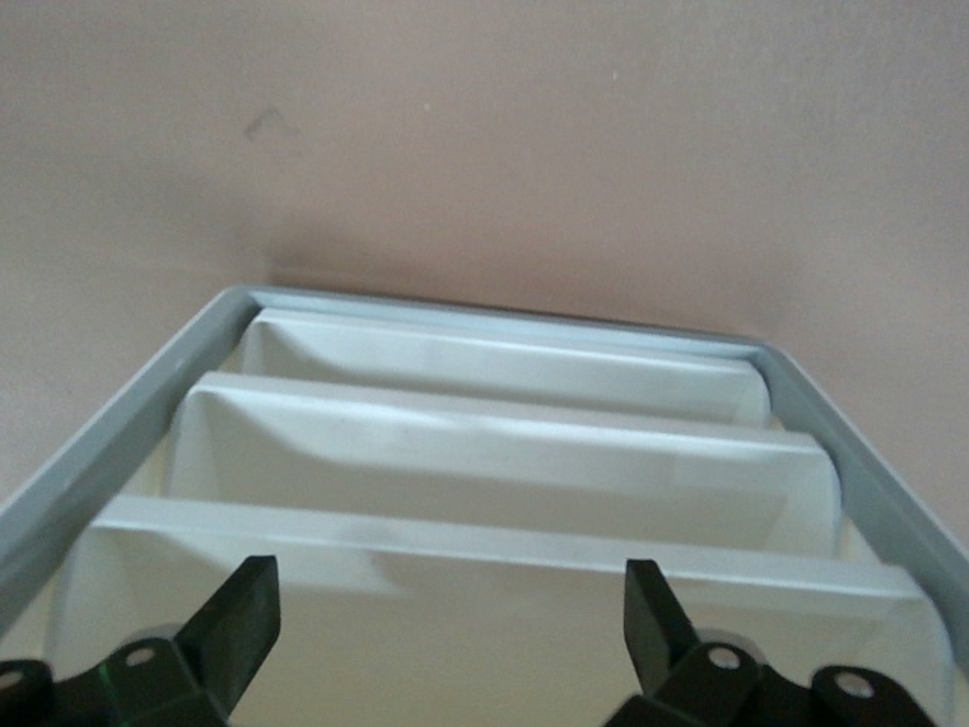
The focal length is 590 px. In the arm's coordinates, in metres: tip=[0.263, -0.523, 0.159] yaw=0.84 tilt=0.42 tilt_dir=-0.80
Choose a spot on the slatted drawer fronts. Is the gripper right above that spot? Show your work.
Slatted drawer fronts: at (500, 455)
Spot straight below the gripper: (454, 569)
Offset right in the picture ≈ 0.013 m
Offset up in the picture ≈ -0.011 m, ignoring height (the point only appears above the landing spot because of the viewpoint)
Picture right, in the arm's axes = (cos(yaw), sin(yaw)) = (cos(0.84), sin(0.84)) = (0.667, 0.745)
Picture up, in the arm's axes = (-sin(yaw), cos(yaw)) = (-0.745, 0.667)
Move = offset right × picture right + offset up × picture up = 0.013 × (0.667, 0.745) + (-0.011) × (-0.745, 0.667) = (0.017, 0.002) m
New position = tip + move = (0.263, -0.523) + (0.017, 0.002) = (0.280, -0.521) m
Length of the move = √(0.017² + 0.002²) = 0.017 m
Lined up (within 0.02 m)? 0.017 < 0.02, so yes
